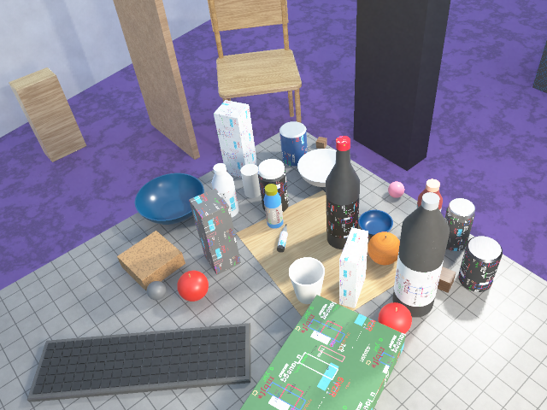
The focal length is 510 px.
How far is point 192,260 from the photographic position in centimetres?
125.6

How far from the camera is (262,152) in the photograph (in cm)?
153.1

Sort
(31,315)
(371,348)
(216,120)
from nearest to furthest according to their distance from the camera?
(371,348)
(31,315)
(216,120)

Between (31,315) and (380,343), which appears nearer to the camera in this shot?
(380,343)

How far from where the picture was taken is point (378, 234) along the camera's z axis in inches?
46.12

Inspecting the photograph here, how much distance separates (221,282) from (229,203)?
0.22 metres

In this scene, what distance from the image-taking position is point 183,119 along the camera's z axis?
285.7 cm

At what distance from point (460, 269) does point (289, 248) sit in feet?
1.31

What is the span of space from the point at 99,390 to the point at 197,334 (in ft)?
0.69

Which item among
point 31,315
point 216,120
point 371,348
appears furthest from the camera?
point 216,120

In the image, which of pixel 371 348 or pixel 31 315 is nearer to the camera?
pixel 371 348

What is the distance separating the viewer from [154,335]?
3.591 ft

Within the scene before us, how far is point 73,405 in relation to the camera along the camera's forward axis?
3.342ft

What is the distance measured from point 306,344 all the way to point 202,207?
1.177ft

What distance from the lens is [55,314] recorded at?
3.862ft

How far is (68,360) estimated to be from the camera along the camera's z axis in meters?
1.07

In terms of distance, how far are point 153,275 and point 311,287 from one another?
371mm

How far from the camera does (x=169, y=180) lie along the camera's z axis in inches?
55.76

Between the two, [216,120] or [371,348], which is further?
[216,120]

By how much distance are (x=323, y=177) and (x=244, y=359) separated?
1.904 feet

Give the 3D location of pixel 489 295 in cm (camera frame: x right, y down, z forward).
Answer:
(47.2, 19.9, 110.5)

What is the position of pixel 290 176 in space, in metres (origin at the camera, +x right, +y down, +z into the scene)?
(0.047, -0.080, 1.444)

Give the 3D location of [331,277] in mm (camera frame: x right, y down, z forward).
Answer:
(133, 166, 1179)
